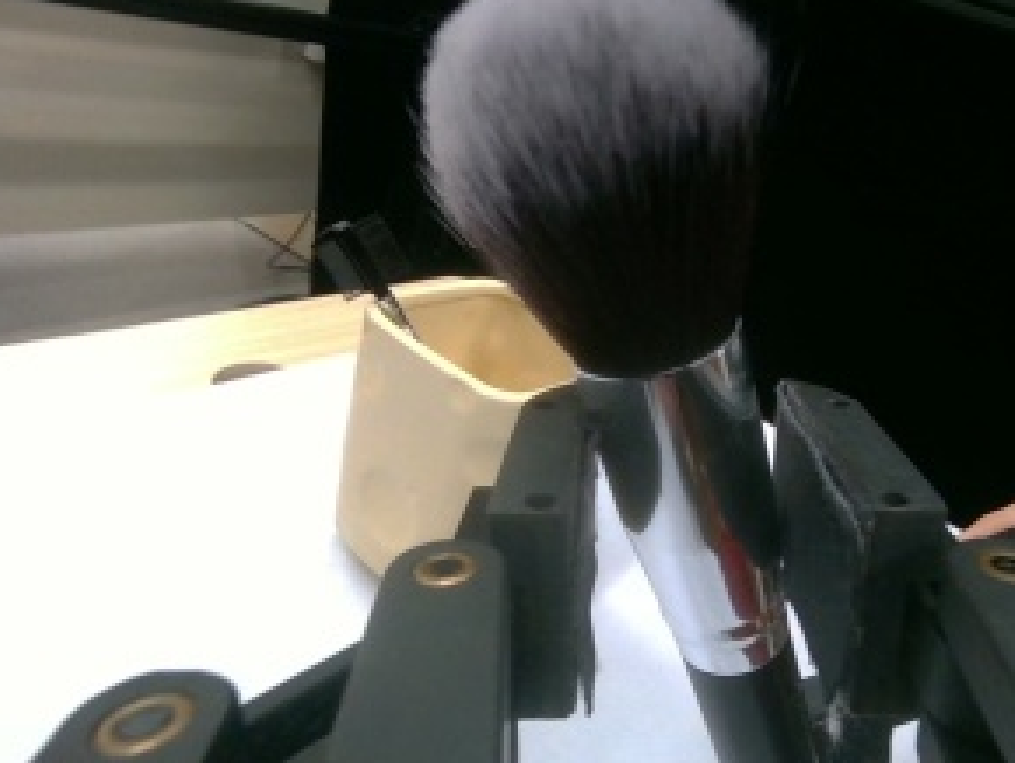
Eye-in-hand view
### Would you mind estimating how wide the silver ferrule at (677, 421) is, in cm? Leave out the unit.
1.9

